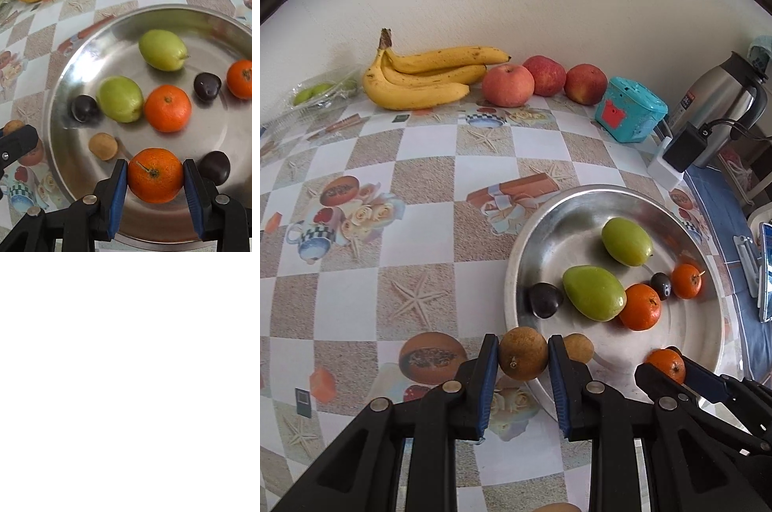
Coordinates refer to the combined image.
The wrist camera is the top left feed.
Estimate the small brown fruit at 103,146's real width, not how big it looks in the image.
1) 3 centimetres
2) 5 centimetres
1)
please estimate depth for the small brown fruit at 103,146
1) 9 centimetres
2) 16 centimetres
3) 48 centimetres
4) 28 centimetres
2)
